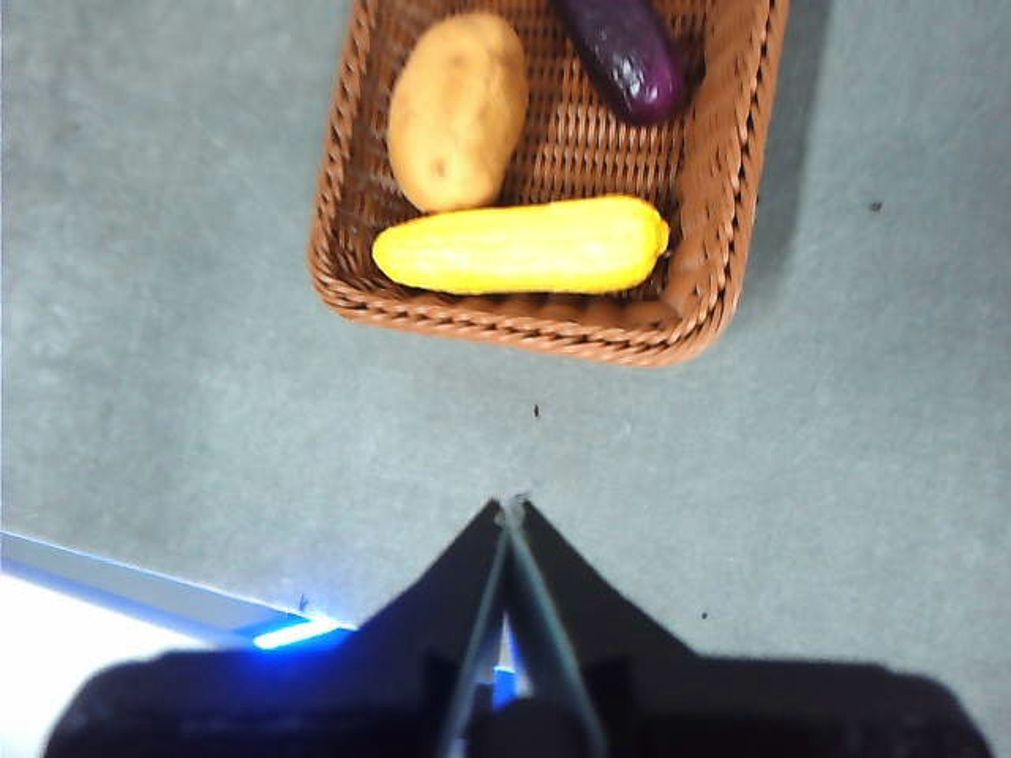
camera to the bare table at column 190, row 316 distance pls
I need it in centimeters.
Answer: About 41 cm.
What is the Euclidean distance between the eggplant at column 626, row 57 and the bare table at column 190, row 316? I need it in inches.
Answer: About 11 in.
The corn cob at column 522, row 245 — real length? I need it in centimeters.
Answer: About 13 cm.
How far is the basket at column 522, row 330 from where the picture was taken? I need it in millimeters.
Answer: About 305 mm.
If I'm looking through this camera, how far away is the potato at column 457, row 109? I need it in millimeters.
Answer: About 311 mm.
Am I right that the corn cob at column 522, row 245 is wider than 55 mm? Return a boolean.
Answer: False
